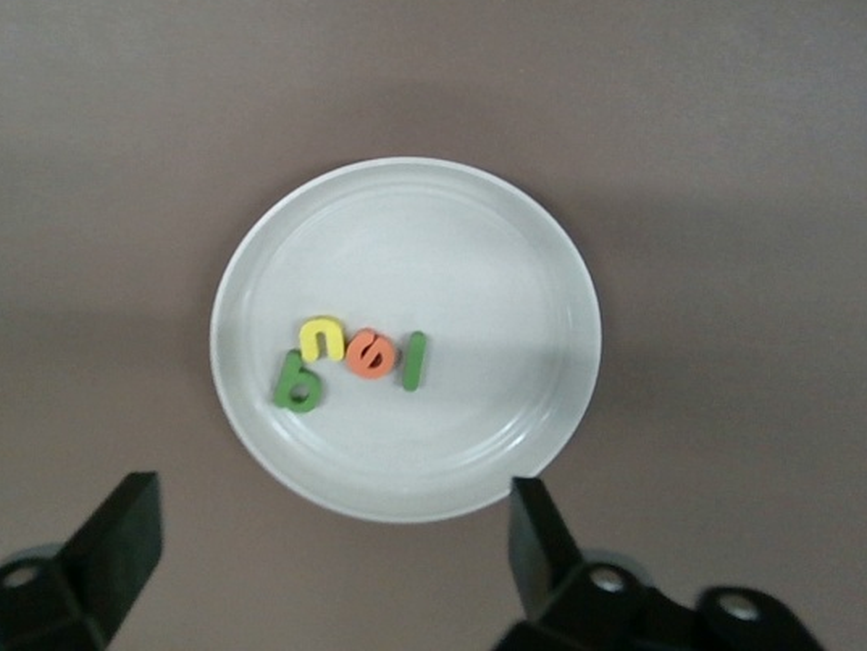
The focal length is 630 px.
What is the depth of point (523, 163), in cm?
31.9
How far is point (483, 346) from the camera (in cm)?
33.8
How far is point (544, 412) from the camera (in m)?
0.335
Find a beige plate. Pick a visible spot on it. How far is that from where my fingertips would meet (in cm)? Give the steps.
Where the fingertips would meet: pixel (340, 493), depth: about 16.4 cm
Beige plate: pixel (475, 280), depth: about 32.9 cm
Ahead = object depth - fingertip depth = 32.9 - 16.4 = 16.5 cm
Right of the fingertips: about 6.0 cm
Down from the fingertips: about -5.2 cm
Distance = sqrt(ahead^2 + right^2 + down^2) = sqrt(16.5^2 + 6.0^2 + (-5.2)^2) = 18.3 cm
